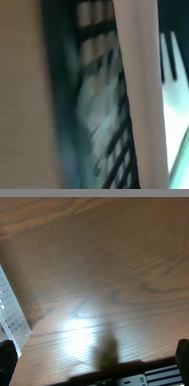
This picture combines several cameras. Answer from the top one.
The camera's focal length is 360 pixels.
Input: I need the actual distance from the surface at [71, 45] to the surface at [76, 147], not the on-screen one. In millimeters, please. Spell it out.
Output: Fifty-nine millimetres.
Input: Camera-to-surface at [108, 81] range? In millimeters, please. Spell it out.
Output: One hundred ninety-three millimetres.
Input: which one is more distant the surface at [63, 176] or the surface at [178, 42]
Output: The surface at [63, 176].
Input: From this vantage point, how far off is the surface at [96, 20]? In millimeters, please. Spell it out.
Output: One hundred eighty-five millimetres.
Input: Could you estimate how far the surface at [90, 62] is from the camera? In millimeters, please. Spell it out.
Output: One hundred ninety-two millimetres.
